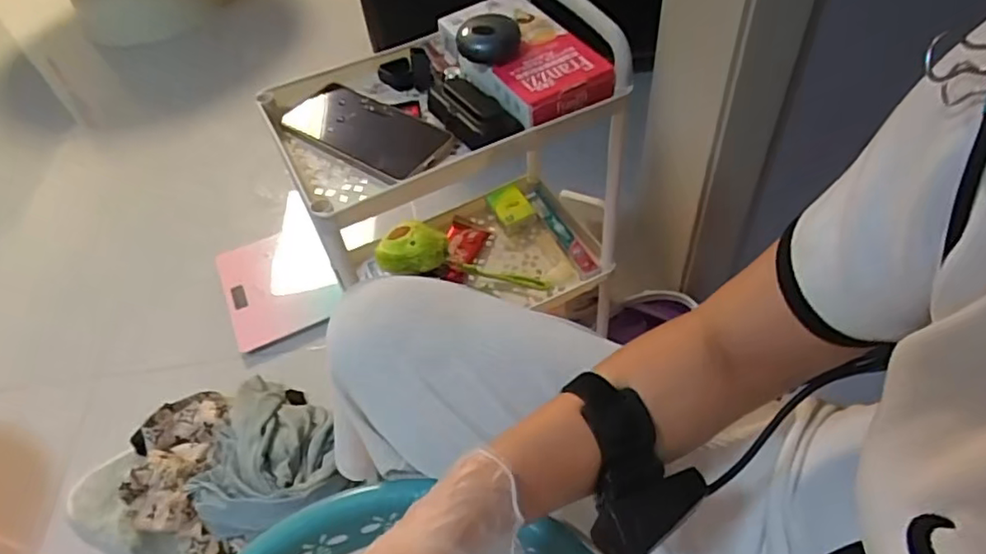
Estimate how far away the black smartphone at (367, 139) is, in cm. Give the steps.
Opposite edges: (297, 104), (431, 165)
True span across the line of sight ≈ 13.8 cm
Apparent span = √((431 − 297)² + (165 − 104)²) = 147 px
Focal length ≈ 620 px
Depth = focal length × true span / apparent span = 620 × 13.8 / 147 = 58.2 cm
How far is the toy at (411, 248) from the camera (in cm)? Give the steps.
Opposite edges: (375, 248), (448, 248)
True span across the line of sight ≈ 9.2 cm
Apparent span = 448 − 375 = 73 px
Depth = focal length × true span / apparent span = 620 × 9.2 / 73 = 78.1 cm
